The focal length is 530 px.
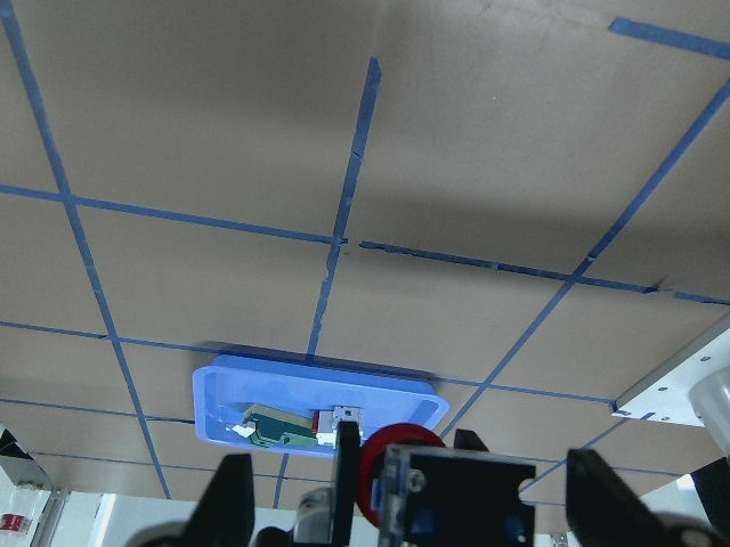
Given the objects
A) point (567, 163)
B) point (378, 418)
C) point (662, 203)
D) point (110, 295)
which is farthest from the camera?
point (378, 418)

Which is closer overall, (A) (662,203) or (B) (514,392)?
(A) (662,203)

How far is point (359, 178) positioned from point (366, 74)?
0.093 m

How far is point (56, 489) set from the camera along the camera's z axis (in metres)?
1.168

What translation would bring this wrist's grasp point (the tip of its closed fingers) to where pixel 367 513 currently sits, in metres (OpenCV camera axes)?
(-0.012, 0.035, 0.044)

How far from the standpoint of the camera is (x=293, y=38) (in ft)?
1.129

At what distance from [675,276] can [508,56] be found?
309 millimetres

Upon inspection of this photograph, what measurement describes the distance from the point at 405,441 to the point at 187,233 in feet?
1.167

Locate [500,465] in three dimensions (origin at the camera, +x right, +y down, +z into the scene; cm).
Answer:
(4.9, 7.1, 19.7)

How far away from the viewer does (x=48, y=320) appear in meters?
0.621

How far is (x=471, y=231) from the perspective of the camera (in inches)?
18.95

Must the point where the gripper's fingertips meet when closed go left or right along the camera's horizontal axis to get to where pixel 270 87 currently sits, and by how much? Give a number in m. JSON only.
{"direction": "left", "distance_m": 0.080}

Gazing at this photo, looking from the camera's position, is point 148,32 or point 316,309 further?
point 316,309

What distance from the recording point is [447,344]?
0.636m

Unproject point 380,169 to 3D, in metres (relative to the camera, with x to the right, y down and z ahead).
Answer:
(0.010, -0.084, 0.427)

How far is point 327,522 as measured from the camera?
0.199m

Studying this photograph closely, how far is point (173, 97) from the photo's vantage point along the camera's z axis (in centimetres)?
38.1

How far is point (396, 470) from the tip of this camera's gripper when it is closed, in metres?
0.031

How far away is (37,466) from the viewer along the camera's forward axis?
41.12 inches

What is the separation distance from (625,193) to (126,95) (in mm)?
397

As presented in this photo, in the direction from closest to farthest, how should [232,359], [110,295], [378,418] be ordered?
[110,295] → [232,359] → [378,418]

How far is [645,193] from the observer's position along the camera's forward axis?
1.437 ft

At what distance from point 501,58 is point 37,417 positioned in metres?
0.883

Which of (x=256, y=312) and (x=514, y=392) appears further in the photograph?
(x=514, y=392)

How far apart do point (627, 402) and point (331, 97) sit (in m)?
0.592

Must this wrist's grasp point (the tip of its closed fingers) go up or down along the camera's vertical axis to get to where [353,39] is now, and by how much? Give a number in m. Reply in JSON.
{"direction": "up", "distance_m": 0.210}

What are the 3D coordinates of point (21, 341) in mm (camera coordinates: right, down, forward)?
(-433, 85, 661)
